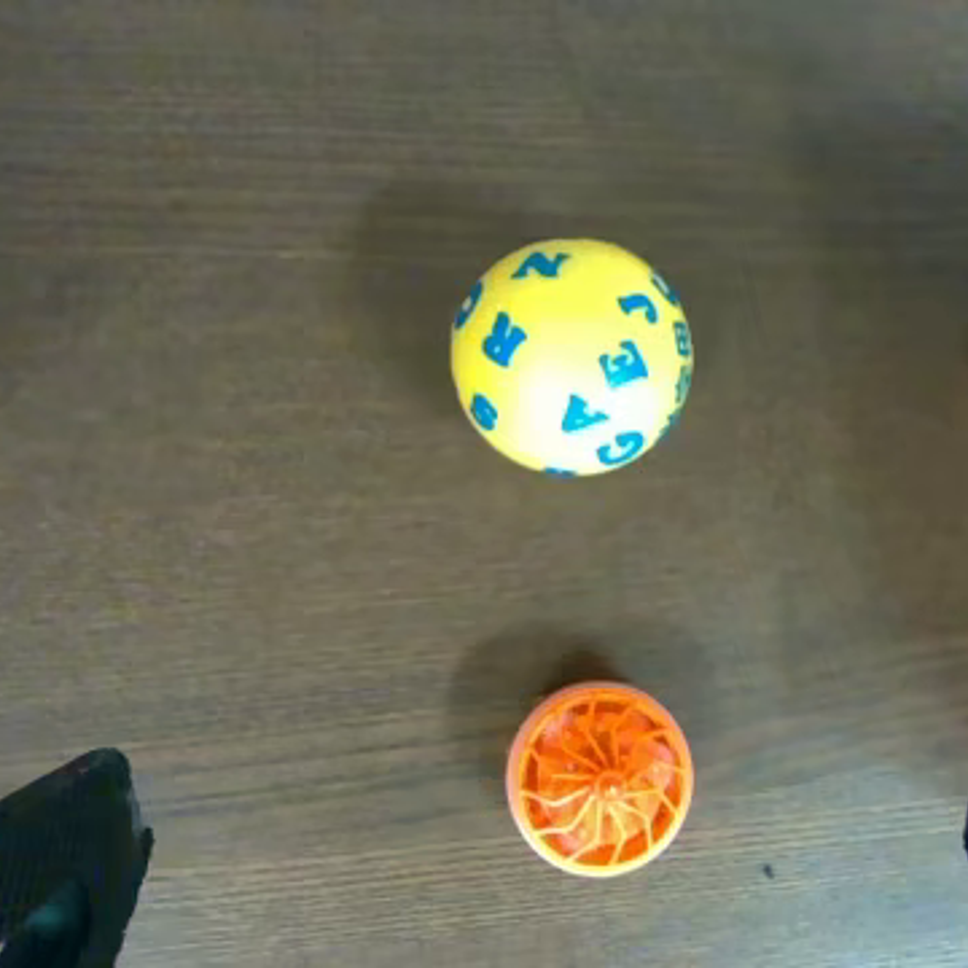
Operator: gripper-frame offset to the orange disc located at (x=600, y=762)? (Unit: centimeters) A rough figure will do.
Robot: 1 cm to the right, 10 cm down and 11 cm forward
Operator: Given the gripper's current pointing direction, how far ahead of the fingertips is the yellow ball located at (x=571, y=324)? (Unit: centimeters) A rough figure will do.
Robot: 14 cm
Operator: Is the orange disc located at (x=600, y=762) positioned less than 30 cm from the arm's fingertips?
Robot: yes
